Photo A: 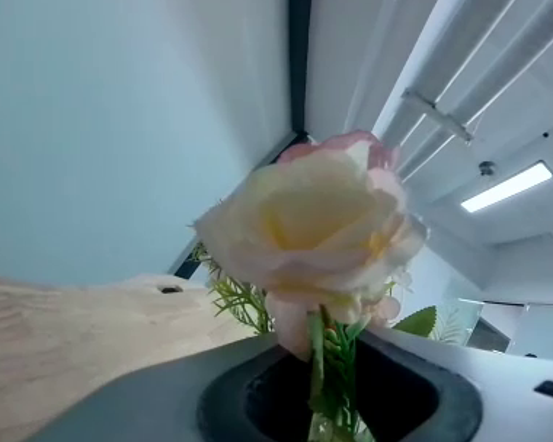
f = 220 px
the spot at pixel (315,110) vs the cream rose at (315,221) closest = cream rose at (315,221)
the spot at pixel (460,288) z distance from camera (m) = 2.86
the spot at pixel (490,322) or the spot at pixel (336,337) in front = spot at pixel (336,337)
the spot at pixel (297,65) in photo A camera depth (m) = 0.96
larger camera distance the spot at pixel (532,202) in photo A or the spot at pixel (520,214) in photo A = spot at pixel (520,214) in photo A
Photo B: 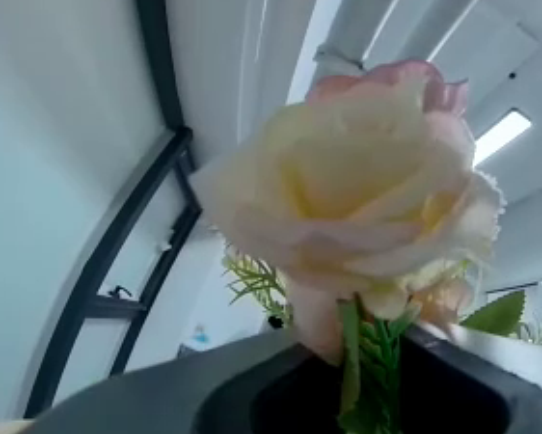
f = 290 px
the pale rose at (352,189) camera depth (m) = 0.09
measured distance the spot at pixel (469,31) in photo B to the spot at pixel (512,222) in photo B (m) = 2.93
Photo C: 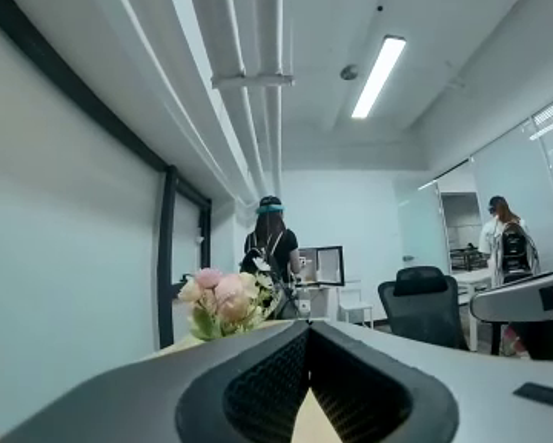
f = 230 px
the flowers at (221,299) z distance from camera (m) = 0.36
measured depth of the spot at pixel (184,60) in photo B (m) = 1.00
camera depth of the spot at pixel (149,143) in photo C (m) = 1.32
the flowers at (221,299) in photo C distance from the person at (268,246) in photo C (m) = 1.25
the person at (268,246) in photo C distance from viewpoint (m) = 1.61
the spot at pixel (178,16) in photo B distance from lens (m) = 0.82
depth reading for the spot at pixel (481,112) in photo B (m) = 2.16
